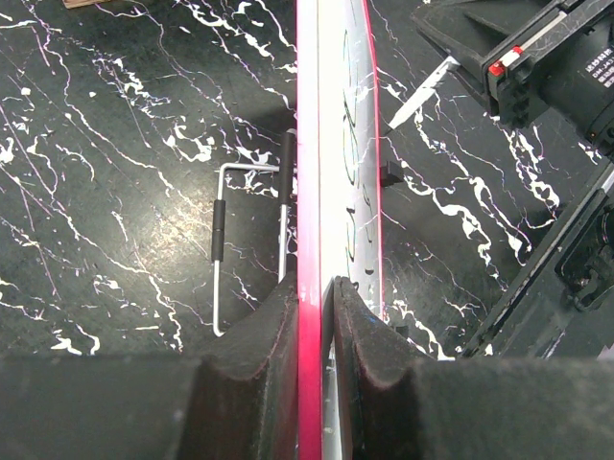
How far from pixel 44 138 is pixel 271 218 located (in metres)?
0.196

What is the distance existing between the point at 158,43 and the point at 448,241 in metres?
0.337

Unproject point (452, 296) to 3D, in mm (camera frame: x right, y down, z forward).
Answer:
(150, 69, 419)

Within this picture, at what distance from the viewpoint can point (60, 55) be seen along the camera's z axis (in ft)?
1.162

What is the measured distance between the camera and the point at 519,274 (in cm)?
44.3

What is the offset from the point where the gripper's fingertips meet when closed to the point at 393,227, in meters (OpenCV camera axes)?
(0.083, -0.021, 0.262)

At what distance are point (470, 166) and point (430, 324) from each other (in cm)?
17.7

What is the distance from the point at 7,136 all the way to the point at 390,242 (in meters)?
0.341

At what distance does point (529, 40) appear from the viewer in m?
0.225

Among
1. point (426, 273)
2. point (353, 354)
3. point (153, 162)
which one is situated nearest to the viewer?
point (353, 354)

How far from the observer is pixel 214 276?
1.180ft

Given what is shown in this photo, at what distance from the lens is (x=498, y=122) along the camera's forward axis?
464mm

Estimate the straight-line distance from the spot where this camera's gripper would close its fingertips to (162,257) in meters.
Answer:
0.239

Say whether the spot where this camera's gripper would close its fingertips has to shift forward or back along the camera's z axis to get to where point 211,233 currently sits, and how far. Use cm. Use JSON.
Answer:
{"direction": "forward", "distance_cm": 21.6}

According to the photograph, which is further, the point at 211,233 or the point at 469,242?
the point at 469,242

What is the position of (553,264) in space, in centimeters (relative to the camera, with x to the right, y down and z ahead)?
(27.8, 3.9, 45.4)

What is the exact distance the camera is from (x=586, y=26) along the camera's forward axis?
0.691ft

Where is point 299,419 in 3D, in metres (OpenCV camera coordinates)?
(-0.002, 0.049, 0.105)

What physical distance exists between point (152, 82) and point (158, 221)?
0.407ft

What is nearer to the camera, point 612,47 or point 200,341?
point 612,47

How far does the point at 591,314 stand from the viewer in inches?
18.13

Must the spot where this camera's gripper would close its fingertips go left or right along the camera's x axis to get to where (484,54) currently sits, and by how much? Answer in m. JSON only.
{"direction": "right", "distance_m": 0.105}

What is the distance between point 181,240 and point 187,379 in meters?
0.339

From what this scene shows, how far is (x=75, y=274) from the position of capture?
33.4 centimetres

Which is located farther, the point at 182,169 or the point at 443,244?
the point at 443,244

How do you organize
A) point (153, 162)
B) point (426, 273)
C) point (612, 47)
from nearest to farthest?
point (612, 47) → point (153, 162) → point (426, 273)

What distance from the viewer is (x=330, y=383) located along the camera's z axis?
0.390ft
